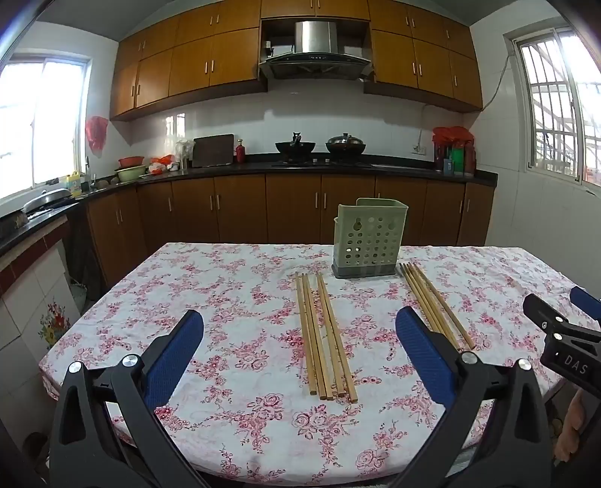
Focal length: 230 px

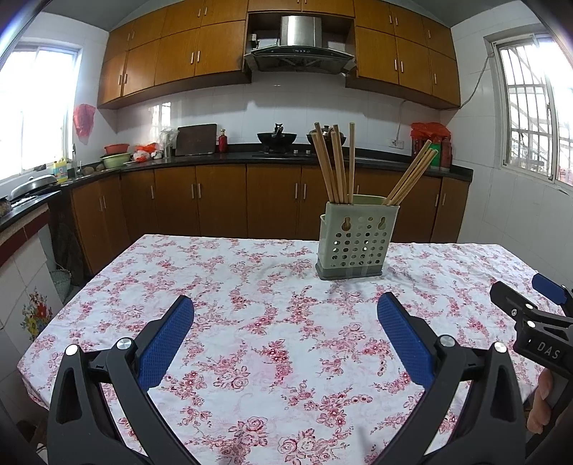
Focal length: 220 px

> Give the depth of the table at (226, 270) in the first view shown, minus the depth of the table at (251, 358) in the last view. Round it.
0.2 m
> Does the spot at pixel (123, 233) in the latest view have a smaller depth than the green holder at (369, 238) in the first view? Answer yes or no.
no
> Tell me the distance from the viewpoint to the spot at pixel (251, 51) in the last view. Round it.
1.2 m
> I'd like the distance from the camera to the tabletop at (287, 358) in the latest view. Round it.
0.2 m
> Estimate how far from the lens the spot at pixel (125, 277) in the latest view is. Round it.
0.3 m
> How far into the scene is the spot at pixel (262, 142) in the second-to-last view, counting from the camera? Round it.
2.0 m
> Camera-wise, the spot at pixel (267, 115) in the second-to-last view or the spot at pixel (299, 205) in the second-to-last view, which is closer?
the spot at pixel (299, 205) in the second-to-last view
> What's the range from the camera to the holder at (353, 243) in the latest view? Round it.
0.4 m
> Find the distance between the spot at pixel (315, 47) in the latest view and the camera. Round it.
1.2 m
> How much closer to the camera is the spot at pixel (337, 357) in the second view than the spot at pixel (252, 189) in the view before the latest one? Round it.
1.3 m
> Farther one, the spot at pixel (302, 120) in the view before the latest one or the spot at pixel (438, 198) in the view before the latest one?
the spot at pixel (302, 120) in the view before the latest one
